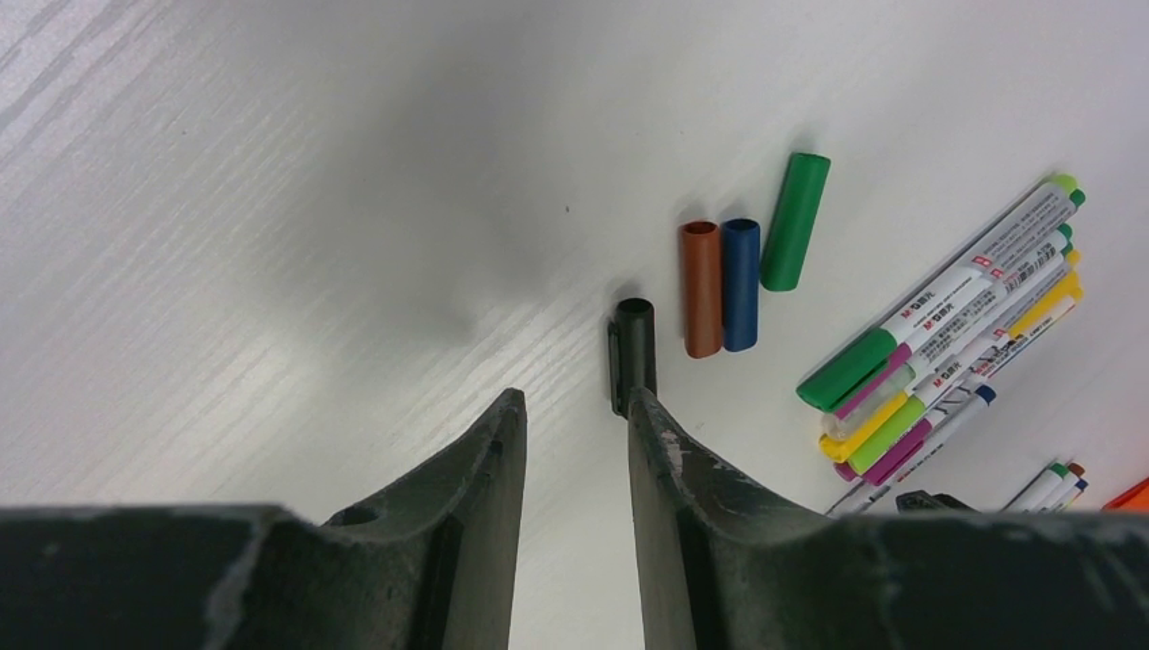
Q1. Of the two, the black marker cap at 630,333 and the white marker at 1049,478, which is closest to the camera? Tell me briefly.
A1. The black marker cap is closer.

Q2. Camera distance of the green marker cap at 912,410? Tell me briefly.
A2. Maybe 25.5 cm.

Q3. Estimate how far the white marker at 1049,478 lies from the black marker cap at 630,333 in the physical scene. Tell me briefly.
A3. They're about 37.6 cm apart.

